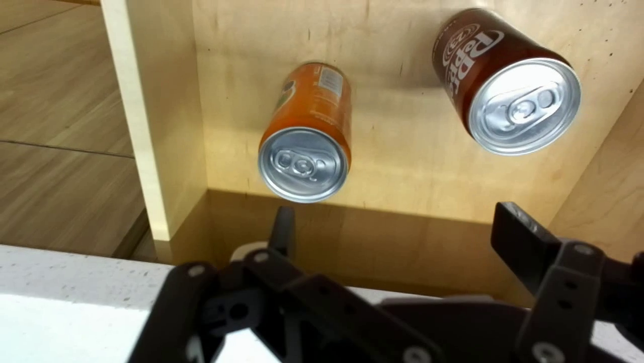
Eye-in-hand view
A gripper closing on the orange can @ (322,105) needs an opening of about 51 mm.
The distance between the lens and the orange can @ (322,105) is 223 mm.
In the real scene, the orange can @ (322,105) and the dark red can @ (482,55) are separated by 92 mm, point to point.
